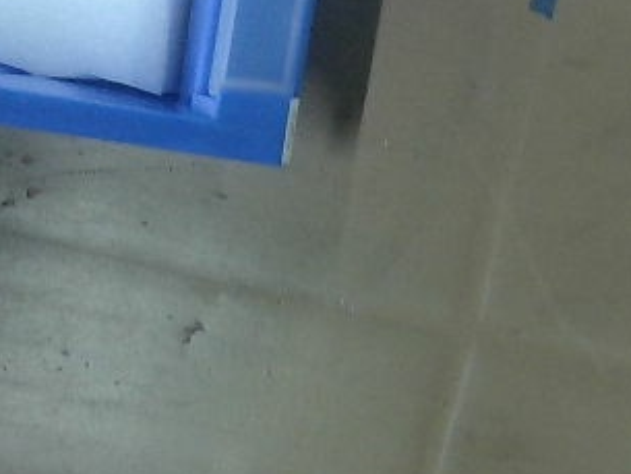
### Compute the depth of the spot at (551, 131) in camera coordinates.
Approximately 15.8 inches.

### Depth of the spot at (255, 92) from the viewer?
About 14.2 inches.

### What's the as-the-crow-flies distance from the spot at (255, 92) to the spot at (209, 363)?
Around 5.3 inches.

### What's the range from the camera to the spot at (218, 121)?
It's about 13.9 inches away.

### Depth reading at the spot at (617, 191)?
15.8 inches or so.

